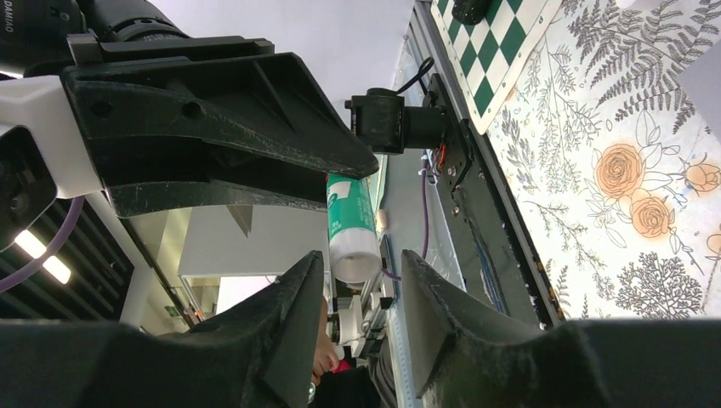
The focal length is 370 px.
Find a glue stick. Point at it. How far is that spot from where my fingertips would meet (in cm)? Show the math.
Where the fingertips would meet: at (362, 253), depth ≈ 14.9 cm
Glue stick: at (354, 254), depth ≈ 13.6 cm
Ahead = object depth − fingertip depth = 13.6 − 14.9 = -1.3 cm
Right of the fingertips ≈ -0.3 cm
Down from the fingertips ≈ -0.1 cm
Total distance = √(ahead² + right² + down²) = √((-1.3)² + (-0.3)² + (-0.1)²) = 1.3 cm
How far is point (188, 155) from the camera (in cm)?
18.7
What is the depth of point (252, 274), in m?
2.321
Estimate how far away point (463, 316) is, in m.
0.077
